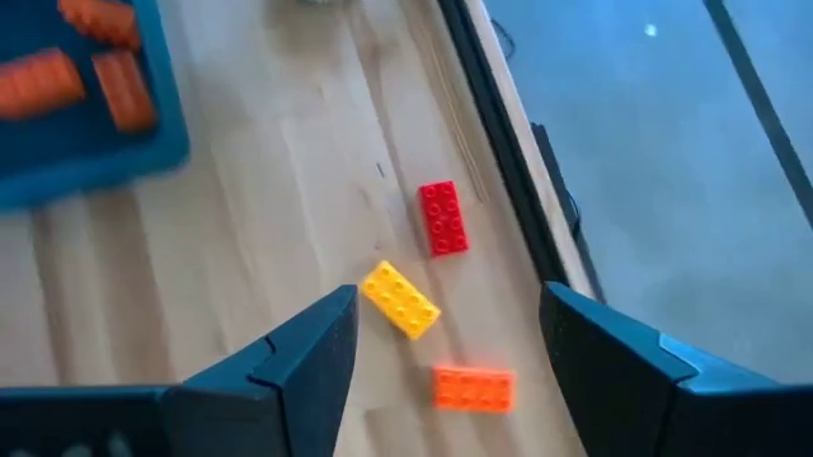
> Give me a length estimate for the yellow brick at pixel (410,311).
about 2.6 inches
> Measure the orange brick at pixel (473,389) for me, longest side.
about 2.6 inches
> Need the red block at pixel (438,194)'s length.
about 2.5 inches
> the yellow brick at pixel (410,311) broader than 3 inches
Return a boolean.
false
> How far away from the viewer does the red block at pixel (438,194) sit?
about 14.3 inches
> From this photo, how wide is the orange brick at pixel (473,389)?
about 1.3 inches
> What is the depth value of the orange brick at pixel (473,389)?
about 13.1 inches
